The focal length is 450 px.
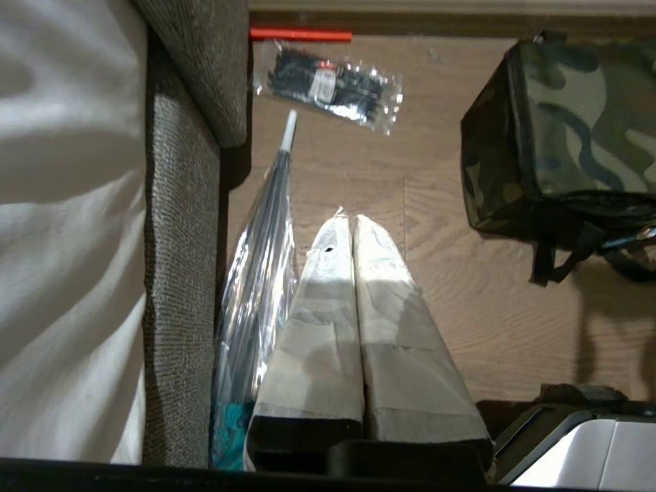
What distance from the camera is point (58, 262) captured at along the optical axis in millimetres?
206

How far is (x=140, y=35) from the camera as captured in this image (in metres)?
0.312

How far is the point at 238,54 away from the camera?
1.654 feet

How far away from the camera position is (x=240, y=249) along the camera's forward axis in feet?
2.086

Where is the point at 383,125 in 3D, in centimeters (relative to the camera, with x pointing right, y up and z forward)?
(8.6, 19.0, 70.9)

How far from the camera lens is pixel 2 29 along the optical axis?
172mm

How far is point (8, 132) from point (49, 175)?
1.18 inches

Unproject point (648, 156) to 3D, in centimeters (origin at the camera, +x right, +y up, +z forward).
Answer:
(36.3, 10.1, 51.9)

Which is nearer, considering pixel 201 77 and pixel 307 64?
pixel 201 77

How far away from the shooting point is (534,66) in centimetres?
52.6

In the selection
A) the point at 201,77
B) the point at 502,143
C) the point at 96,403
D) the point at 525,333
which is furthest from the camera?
the point at 525,333

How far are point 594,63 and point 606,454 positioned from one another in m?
0.422

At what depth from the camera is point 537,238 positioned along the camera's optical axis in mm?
667

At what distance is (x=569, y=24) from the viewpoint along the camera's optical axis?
71.2 cm

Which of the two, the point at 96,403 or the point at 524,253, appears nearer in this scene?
the point at 96,403

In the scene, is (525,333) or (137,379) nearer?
(137,379)

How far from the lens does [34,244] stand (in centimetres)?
18.9

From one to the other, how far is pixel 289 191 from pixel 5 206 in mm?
503

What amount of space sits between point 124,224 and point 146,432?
0.151 m

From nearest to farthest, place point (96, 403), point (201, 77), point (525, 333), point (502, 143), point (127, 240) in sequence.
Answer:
point (96, 403)
point (127, 240)
point (201, 77)
point (502, 143)
point (525, 333)

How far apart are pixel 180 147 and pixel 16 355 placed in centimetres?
23.8

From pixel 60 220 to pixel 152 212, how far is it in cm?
13.1

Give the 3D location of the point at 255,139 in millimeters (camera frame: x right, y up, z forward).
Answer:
(-117, 169, 702)
